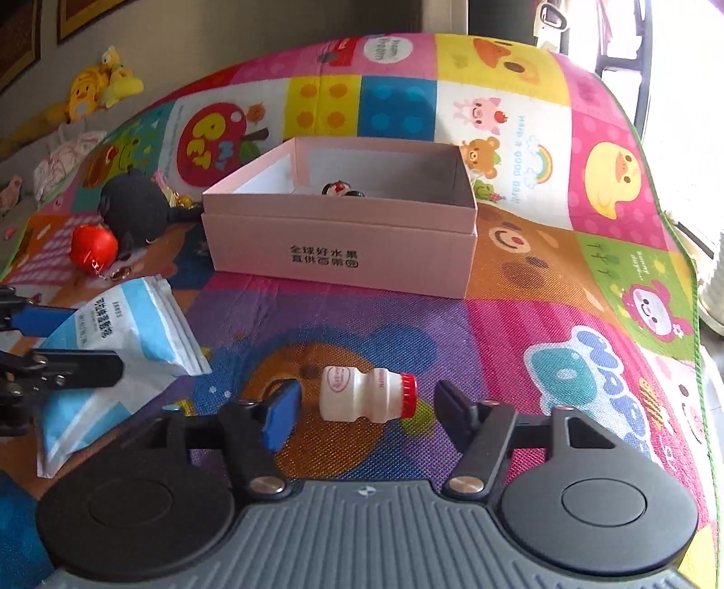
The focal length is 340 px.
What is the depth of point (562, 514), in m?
0.04
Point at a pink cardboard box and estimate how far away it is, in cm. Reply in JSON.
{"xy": [344, 254], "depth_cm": 22.4}
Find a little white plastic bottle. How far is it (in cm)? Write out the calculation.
Pixel: (367, 393)
Edge pixels: (319, 393), (415, 397)
Size in the image = sqrt((415 - 319)^2 + (397 - 393)^2) = 96 px
Real size ≈ 4.2 cm
Distance = focal length * real size / size in the image = 340 * 4.2 / 96 = 14.9 cm
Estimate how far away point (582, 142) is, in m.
0.36
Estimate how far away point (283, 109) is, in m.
0.39
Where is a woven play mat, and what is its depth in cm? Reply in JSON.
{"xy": [520, 326], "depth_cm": 20.7}
